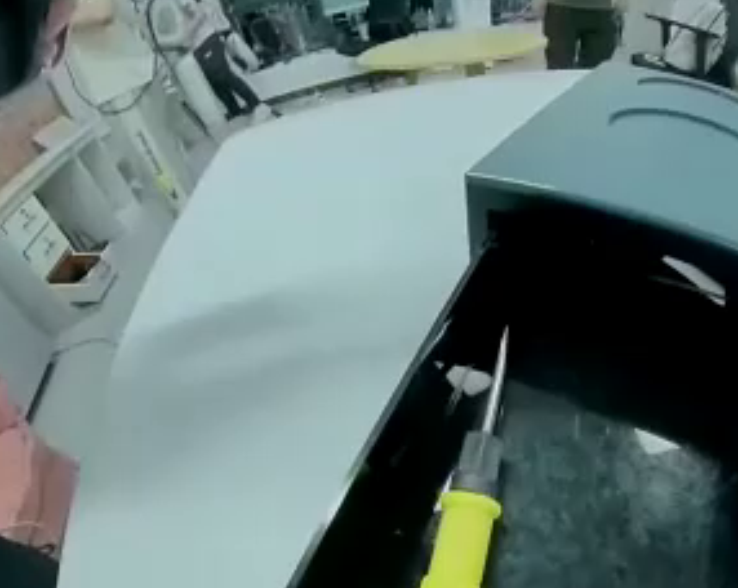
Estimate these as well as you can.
depth separation the can at column 531, row 82 to point column 308, row 63: not in frame
point column 530, row 127 depth value: 0.18 m
distance from camera to the open box at column 679, row 192: 0.12 m
